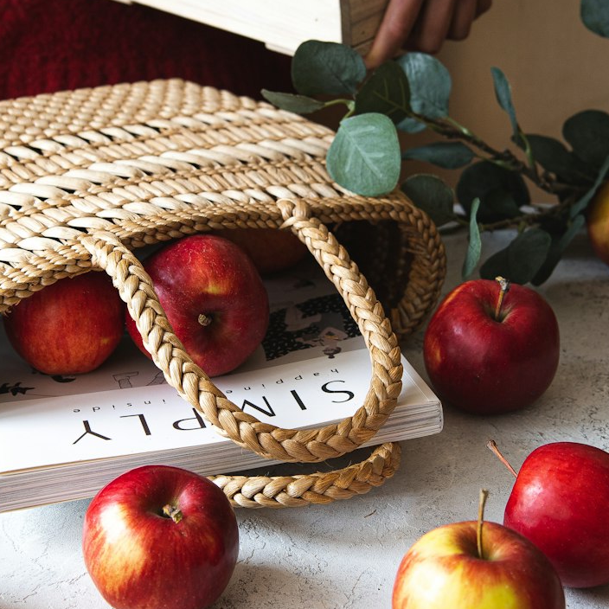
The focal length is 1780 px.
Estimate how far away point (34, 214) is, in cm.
83.3
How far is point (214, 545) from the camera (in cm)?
71.7
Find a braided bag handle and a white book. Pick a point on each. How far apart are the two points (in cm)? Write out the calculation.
Braided bag handle: pixel (248, 424), depth ~ 74.9 cm
White book: pixel (160, 419), depth ~ 79.8 cm
Difference across the image ~ 4.1 cm
Depth difference = 79.8 - 74.9 = 4.9 cm
Distance = sqrt(difference across the image**2 + depth difference**2) = sqrt(4.1**2 + 4.9**2) = 6.4 cm
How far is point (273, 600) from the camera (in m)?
0.740
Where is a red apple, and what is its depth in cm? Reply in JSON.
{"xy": [478, 607], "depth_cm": 67.3}
